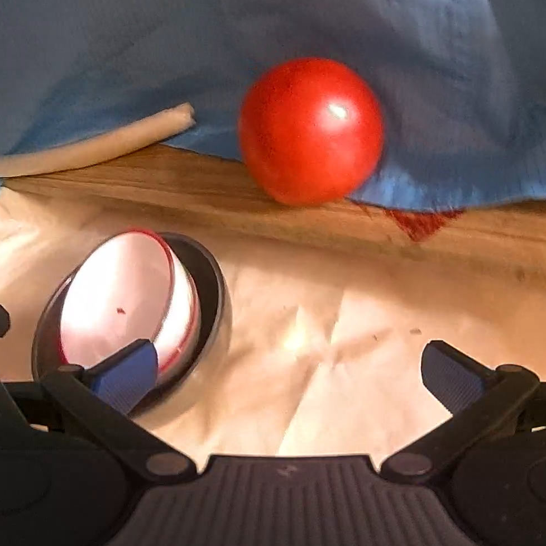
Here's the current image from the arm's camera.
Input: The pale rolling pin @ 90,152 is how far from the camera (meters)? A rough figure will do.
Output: approximately 0.29 m
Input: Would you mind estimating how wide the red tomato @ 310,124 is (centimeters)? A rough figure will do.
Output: approximately 7 cm
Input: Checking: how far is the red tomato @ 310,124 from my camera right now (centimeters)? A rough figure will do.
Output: approximately 17 cm
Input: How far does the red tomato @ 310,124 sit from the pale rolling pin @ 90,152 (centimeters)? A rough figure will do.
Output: approximately 20 cm
